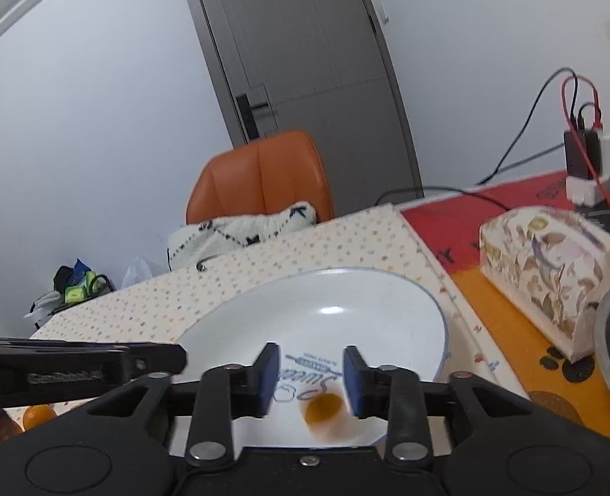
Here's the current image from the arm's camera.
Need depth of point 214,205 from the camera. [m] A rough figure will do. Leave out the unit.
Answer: 1.03
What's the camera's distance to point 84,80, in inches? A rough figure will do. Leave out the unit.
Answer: 59
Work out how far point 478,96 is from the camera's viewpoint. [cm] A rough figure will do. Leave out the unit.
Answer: 93
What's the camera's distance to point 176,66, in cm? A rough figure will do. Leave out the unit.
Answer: 153
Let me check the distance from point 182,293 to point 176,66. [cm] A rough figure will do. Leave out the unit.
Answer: 154
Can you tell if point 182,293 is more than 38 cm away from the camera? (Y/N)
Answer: Y
